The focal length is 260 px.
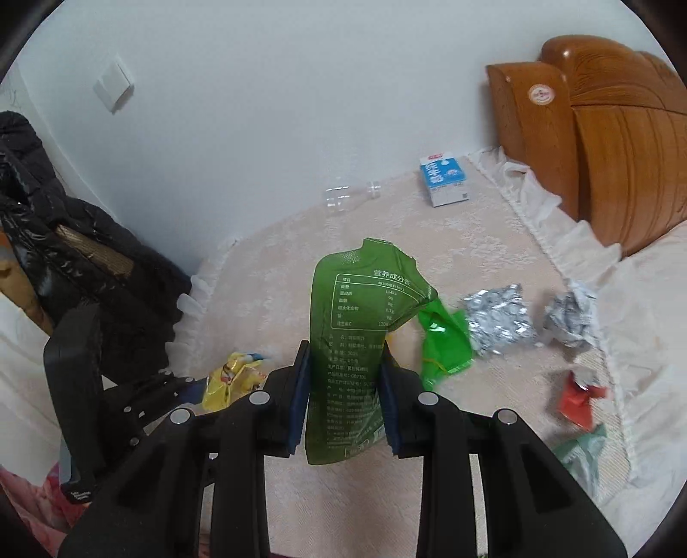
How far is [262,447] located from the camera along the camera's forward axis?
0.065 metres

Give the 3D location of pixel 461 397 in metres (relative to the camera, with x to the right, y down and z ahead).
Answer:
(0.111, 0.108, 0.216)

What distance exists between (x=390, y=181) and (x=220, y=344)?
443 mm

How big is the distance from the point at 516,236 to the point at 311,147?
417 mm

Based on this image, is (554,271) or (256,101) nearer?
(554,271)

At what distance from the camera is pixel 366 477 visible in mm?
200

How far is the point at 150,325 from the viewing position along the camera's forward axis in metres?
0.414

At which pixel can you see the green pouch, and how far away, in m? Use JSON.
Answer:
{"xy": [357, 344], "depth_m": 0.110}

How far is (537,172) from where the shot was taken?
376 mm

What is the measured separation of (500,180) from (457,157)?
131mm

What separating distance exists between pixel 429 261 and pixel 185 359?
45.4cm

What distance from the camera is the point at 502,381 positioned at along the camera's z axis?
0.205m

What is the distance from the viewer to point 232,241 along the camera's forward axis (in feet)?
2.035

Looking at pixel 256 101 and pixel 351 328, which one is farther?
pixel 256 101

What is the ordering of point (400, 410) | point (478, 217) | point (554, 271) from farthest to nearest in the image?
1. point (478, 217)
2. point (554, 271)
3. point (400, 410)

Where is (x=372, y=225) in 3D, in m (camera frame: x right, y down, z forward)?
(0.047, -0.096, 0.433)

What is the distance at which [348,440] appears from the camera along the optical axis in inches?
4.51

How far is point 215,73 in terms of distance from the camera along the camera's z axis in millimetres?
351
